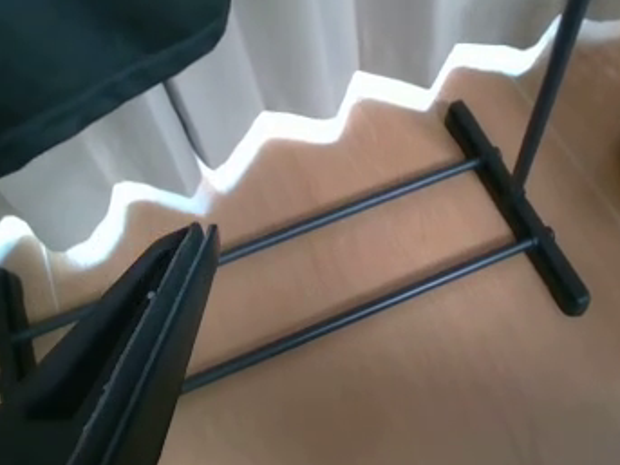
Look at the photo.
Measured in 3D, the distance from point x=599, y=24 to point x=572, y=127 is 27.7 cm.
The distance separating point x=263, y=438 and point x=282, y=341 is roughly 13.2 cm.
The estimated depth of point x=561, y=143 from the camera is 97.2 cm.
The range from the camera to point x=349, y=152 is 101.1 cm.
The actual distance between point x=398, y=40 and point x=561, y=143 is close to 32.3 cm.
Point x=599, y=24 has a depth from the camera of 111.3 cm.
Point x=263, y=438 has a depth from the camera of 77.9 cm.
